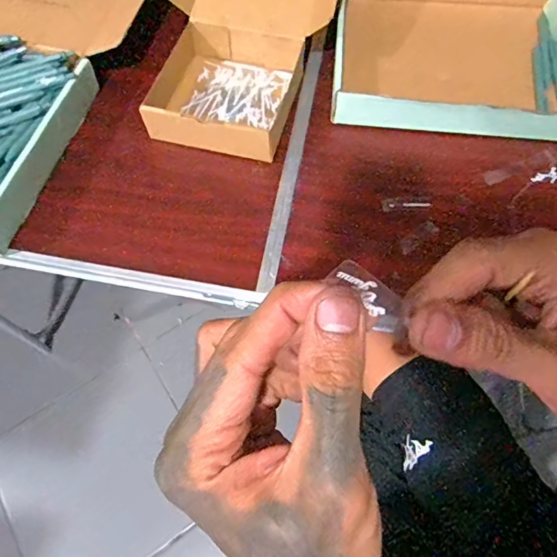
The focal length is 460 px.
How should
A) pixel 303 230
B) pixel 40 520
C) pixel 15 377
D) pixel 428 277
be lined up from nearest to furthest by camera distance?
pixel 428 277 < pixel 303 230 < pixel 40 520 < pixel 15 377

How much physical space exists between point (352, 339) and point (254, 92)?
49.9cm

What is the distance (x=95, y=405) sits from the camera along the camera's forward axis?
1.116 m

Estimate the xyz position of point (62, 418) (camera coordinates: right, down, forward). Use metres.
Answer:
(-0.506, 0.325, 1.105)

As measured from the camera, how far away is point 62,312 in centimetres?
114.0

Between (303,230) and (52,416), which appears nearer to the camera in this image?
(303,230)

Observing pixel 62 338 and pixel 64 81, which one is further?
pixel 62 338

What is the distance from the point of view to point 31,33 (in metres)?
0.550

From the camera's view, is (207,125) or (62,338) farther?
(62,338)

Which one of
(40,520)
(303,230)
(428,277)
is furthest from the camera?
(40,520)

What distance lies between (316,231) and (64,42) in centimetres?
38.7

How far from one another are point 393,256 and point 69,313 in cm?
90.3

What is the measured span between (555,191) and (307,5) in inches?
14.48

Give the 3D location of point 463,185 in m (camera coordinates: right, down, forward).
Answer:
(0.214, -0.108, 0.533)

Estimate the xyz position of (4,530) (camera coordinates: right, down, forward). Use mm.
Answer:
(-571, 523, 994)

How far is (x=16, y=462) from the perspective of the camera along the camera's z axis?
1044 mm

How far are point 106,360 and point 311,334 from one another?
3.559 feet

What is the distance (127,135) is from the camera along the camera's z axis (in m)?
0.547

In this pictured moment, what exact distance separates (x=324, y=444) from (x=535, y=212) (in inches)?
18.76

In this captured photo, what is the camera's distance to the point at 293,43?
1.831 feet

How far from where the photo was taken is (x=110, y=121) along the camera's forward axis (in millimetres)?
546

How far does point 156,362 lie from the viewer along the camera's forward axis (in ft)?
3.699

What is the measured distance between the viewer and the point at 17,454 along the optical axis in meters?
1.051
